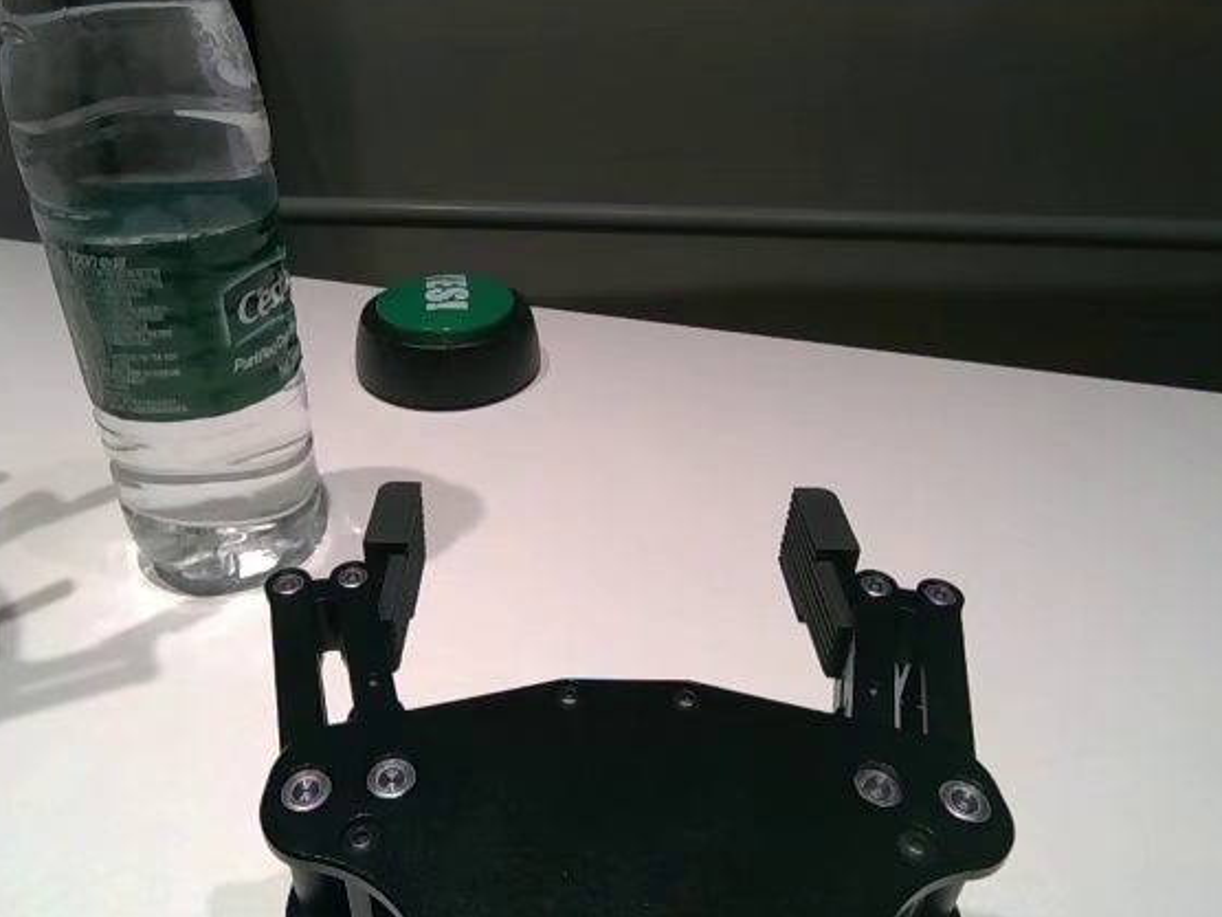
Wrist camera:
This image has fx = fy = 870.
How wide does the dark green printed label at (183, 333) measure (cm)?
Maybe 5.8 centimeters.

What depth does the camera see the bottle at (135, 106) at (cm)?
About 20.1 centimeters from the camera.

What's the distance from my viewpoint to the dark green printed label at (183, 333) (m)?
0.229 meters.

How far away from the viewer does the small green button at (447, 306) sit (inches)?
15.0 inches, roughly.

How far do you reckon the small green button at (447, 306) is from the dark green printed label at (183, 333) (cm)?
Best guess: 16.2 centimeters.

